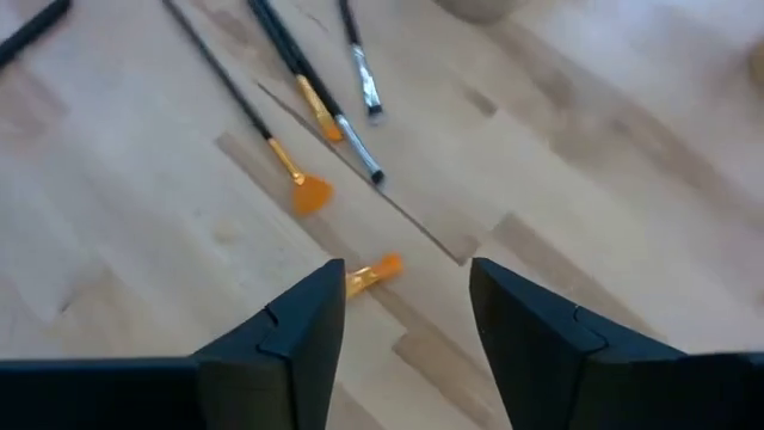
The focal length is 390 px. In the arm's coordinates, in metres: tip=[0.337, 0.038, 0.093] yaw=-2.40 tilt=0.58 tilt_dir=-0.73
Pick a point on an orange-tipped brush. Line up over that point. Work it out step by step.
Orange-tipped brush: pixel (359, 280)
Going straight down, the gripper lands at: (412, 288)
Offset right in the image ≈ -0.029 m
Offset up in the image ≈ 0.004 m
Image right, in the arm's axes = (cos(yaw), sin(yaw)) = (cos(-2.40), sin(-2.40)) = (-0.737, -0.675)
Image up, in the arm's axes = (-sin(yaw), cos(yaw)) = (0.675, -0.737)
Move = offset right × image right + offset up × image up = -0.029 × (-0.737, -0.675) + 0.004 × (0.675, -0.737) = (0.024, 0.017) m
New position = tip + move = (0.337, 0.038) + (0.024, 0.017) = (0.361, 0.055) m
Length of the move = √(0.024² + 0.017²) = 0.029 m
Lined up to begin with (within 0.02 m)? 0.029 ≥ 0.02, so no
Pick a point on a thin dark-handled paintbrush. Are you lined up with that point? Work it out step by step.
Thin dark-handled paintbrush: pixel (373, 102)
Going straight down, the gripper lands at: (412, 288)
Offset right in the image ≈ -0.022 m
Offset up in the image ≈ 0.107 m
Image right, in the arm's axes = (cos(yaw), sin(yaw)) = (cos(-2.40), sin(-2.40)) = (-0.737, -0.675)
Image up, in the arm's axes = (-sin(yaw), cos(yaw)) = (0.675, -0.737)
Move = offset right × image right + offset up × image up = -0.022 × (-0.737, -0.675) + 0.107 × (0.675, -0.737) = (0.088, -0.064) m
New position = tip + move = (0.337, 0.038) + (0.088, -0.064) = (0.425, -0.026) m
Length of the move = √(0.088² + (-0.064)²) = 0.109 m
Lined up (within 0.02 m)? 0.109 ≥ 0.02, so no
